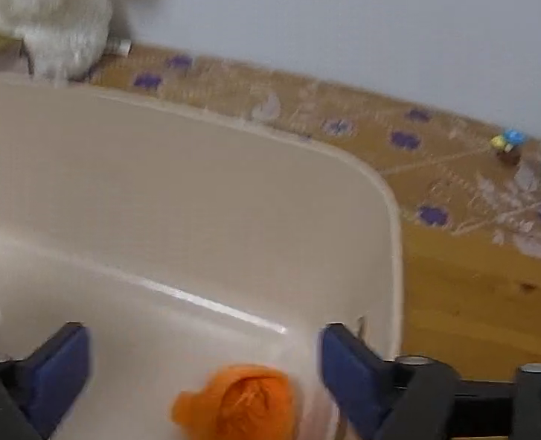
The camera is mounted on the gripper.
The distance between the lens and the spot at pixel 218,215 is 286 mm.
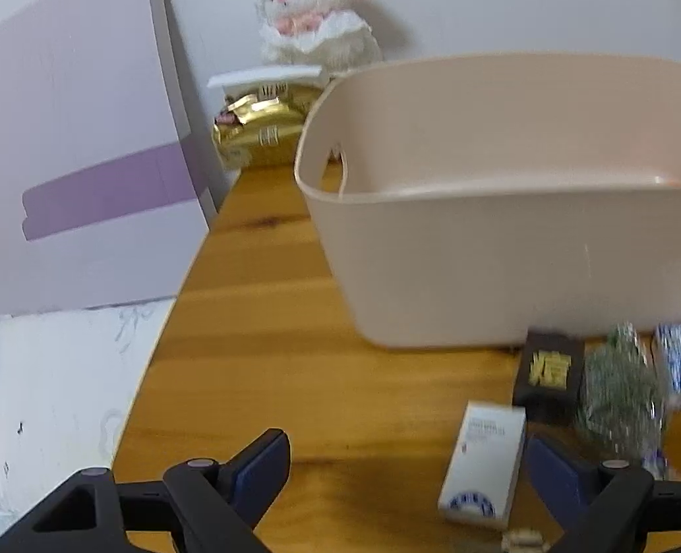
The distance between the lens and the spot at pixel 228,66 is 671 mm.
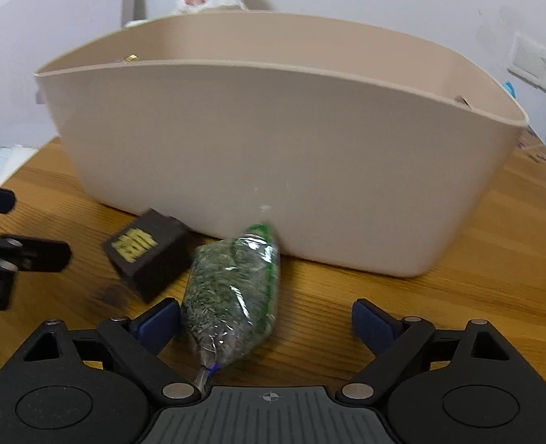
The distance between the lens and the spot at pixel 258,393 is 56 mm.
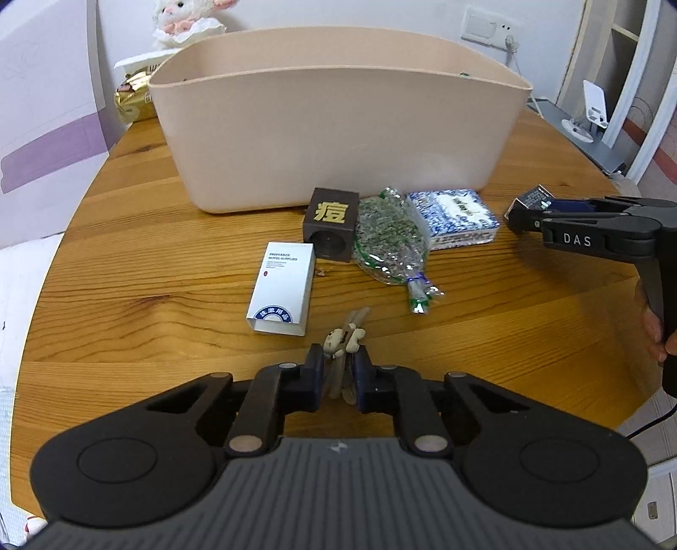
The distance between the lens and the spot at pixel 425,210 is 224 mm.
